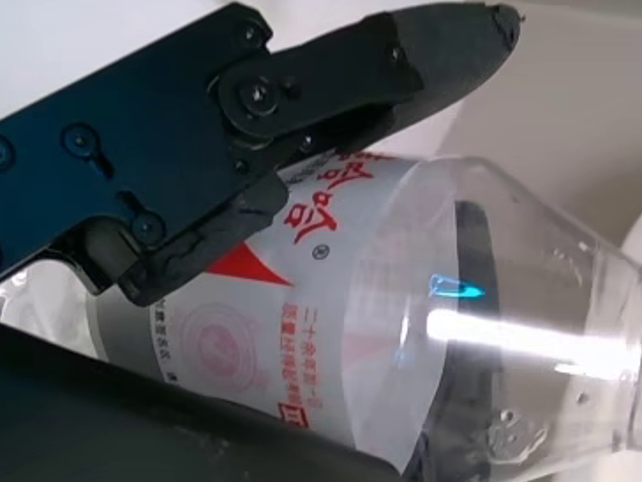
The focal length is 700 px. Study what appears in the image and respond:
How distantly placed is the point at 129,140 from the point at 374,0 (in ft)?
1.892

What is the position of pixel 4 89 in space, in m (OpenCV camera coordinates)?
(-0.129, -0.062, 0.295)

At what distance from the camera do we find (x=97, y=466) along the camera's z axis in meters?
0.059

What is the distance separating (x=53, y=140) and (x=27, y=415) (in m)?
0.032

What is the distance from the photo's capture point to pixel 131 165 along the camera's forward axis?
79mm

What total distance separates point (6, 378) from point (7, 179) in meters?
0.025

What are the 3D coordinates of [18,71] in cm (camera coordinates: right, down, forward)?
(-12.5, -7.0, 29.9)

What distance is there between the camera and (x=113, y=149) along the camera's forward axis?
79 millimetres

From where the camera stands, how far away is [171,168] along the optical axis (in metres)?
0.081

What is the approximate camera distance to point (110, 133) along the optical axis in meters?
0.079

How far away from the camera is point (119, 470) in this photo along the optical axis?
0.061 m

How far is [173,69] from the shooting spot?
83 mm

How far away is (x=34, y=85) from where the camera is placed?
0.307m

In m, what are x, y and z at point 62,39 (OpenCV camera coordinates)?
(-0.113, -0.088, 0.317)

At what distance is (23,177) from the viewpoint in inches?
2.92
